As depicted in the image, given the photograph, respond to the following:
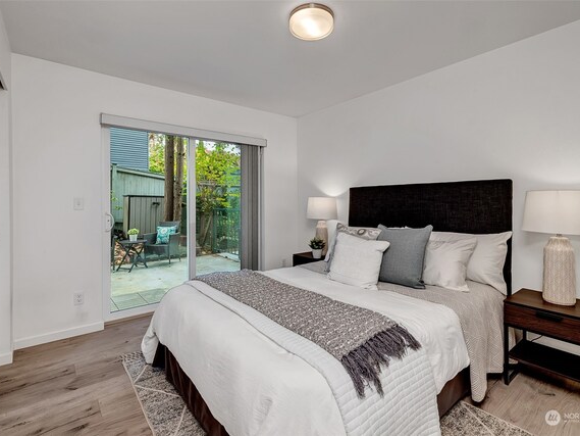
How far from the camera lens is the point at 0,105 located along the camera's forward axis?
2391 mm

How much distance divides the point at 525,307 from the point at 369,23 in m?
2.14

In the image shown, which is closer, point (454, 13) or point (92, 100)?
point (454, 13)

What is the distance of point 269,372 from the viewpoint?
1195 millimetres

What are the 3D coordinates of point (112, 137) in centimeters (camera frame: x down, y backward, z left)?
(-82, -321, 179)

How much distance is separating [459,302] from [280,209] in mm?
2849

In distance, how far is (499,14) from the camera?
2051 millimetres

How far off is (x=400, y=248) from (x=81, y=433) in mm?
2252

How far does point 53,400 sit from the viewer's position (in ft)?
6.52

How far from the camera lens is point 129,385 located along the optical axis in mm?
2140

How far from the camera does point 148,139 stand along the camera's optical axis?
3460mm

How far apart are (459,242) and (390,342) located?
50.7 inches

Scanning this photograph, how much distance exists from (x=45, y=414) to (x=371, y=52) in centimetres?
335

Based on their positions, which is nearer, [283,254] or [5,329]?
[5,329]

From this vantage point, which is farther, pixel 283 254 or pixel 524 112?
pixel 283 254

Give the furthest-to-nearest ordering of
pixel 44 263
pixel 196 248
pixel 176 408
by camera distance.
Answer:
pixel 196 248, pixel 44 263, pixel 176 408

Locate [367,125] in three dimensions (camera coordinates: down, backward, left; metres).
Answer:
(-1.05, -3.53, -0.88)

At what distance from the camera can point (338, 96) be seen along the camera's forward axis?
361cm

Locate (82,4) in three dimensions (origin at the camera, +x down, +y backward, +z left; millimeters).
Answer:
(-1353, -2014, 1319)

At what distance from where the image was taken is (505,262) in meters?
2.42

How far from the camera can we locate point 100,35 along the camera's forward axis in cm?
236

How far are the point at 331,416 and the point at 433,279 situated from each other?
58.1 inches

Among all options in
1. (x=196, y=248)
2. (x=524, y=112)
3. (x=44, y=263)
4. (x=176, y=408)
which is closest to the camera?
(x=176, y=408)
